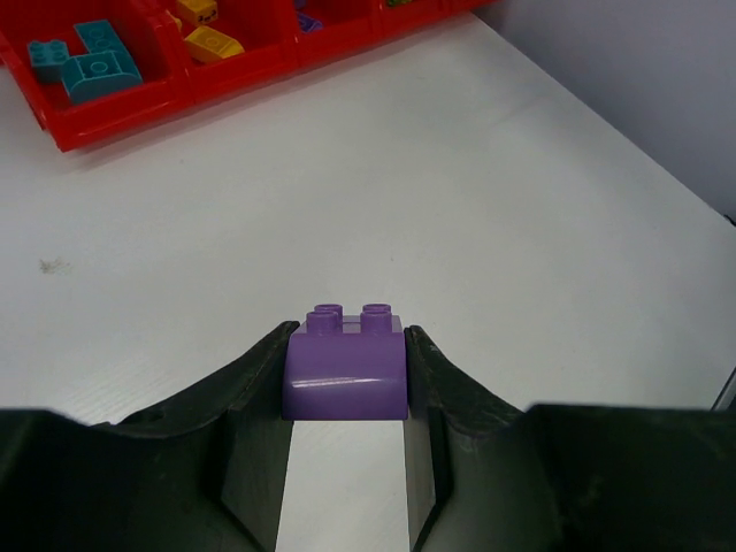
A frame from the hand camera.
distance camera pixel (554, 328)
Round it.
Answer:
approx. 41 cm
How far is pixel (392, 154) to pixel (277, 388)? Round it.
Answer:
approx. 39 cm
what is distance of pixel (182, 200) to the camera
Round it.
Answer:
approx. 39 cm
Calculate the distance from pixel (301, 238) to pixel (182, 200). Round it.
Answer:
approx. 11 cm
Judging from the image, how far is pixel (554, 328) from pixel (23, 291)? Round it.
Answer:
approx. 43 cm
